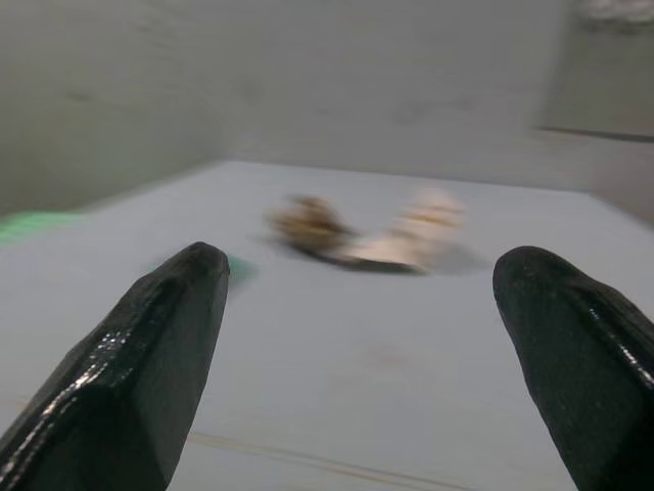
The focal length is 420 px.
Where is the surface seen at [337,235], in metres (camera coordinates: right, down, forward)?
(0.011, -0.004, 0.419)

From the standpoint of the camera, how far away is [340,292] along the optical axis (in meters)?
0.359

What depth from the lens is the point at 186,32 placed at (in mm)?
877

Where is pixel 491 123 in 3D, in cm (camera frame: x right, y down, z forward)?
(34.0, -24.2, 85.7)

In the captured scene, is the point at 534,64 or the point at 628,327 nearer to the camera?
the point at 628,327

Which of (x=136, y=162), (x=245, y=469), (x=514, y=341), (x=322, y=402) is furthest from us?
(x=136, y=162)

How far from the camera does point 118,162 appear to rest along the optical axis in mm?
996

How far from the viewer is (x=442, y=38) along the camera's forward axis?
82.8 centimetres

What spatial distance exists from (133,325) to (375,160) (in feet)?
2.868

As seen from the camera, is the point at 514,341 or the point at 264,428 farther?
the point at 264,428

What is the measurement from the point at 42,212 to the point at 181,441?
1.248 metres

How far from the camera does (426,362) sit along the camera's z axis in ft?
0.896

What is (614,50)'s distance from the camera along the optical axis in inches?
31.88

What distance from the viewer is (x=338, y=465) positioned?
197mm

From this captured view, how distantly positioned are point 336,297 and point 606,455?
0.288 metres

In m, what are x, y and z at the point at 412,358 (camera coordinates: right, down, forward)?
(0.057, 0.079, 0.276)

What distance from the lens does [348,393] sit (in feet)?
0.797

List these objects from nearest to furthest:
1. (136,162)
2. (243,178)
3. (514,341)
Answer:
(514,341) < (243,178) < (136,162)

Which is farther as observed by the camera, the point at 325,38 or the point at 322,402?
the point at 325,38

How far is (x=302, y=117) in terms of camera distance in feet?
2.955

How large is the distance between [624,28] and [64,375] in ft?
3.458

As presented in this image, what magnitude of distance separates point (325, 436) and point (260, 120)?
0.805 m
